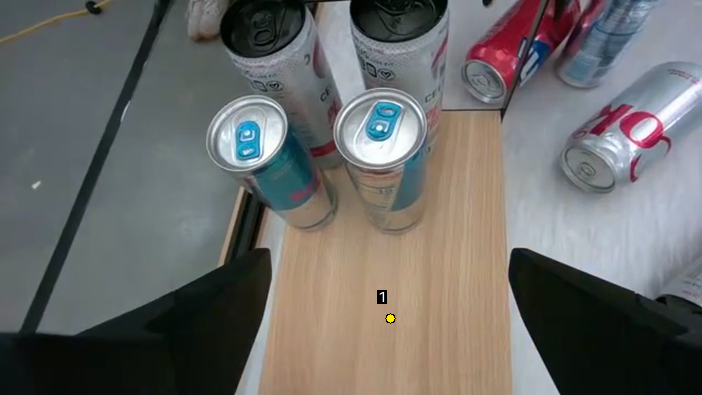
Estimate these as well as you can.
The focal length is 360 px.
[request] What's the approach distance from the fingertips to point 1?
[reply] 13.8 cm
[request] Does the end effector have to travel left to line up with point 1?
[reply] No
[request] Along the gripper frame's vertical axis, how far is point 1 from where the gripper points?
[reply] 12.9 cm down
